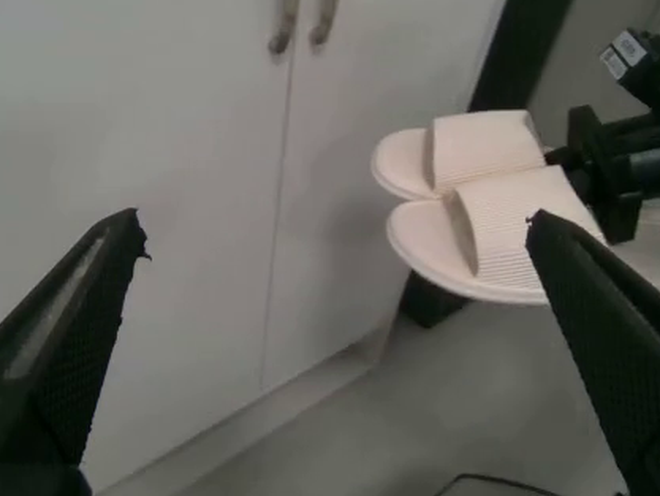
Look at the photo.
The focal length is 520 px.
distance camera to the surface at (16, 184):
262 millimetres
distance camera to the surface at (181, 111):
314 millimetres
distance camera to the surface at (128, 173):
311 millimetres
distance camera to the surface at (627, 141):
292 millimetres
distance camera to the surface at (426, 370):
930 millimetres
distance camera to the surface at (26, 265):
292 millimetres
